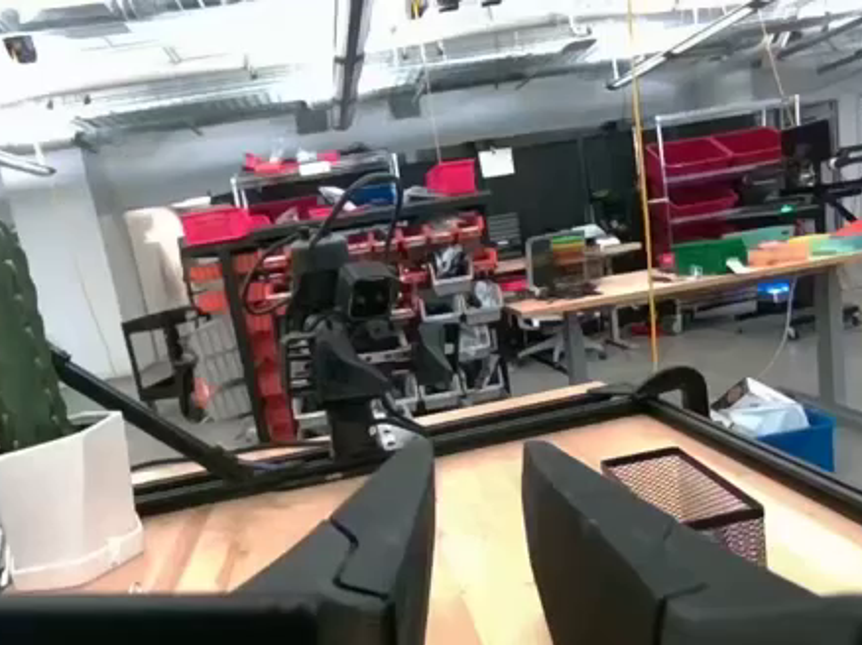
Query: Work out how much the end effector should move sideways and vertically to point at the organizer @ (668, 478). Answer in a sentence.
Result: You point straight at the organizer @ (668, 478) after moving 15 centimeters to the right and 16 centimeters down.
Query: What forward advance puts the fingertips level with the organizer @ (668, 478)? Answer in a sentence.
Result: The approach depth from the fingertips to the organizer @ (668, 478) is about 25 centimeters.
